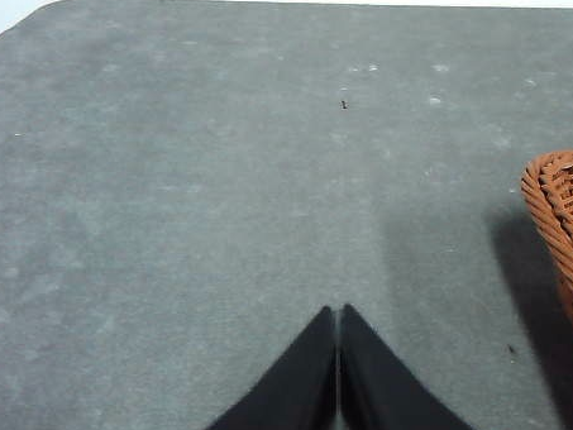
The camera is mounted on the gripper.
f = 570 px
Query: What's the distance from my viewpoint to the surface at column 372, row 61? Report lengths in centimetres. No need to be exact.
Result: 55 cm
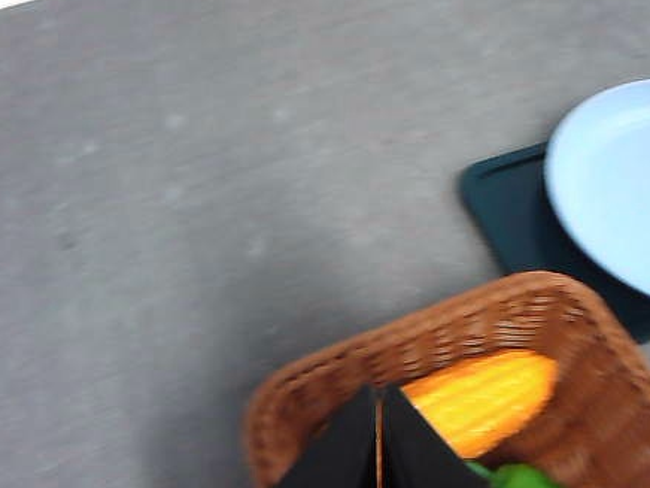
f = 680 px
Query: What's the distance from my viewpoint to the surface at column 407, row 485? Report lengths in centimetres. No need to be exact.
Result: 9 cm
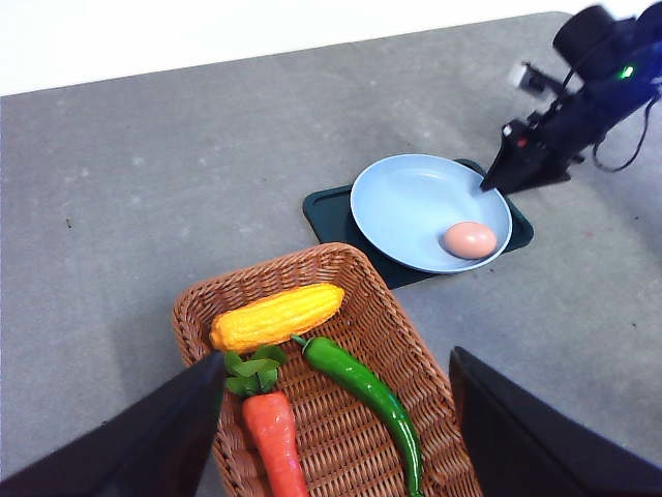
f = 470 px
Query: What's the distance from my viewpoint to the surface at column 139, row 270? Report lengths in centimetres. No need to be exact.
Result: 52 cm
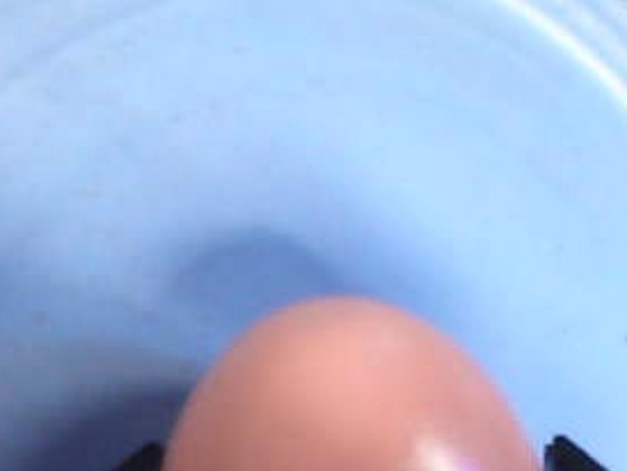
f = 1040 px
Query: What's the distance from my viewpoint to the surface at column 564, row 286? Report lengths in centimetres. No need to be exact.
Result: 16 cm
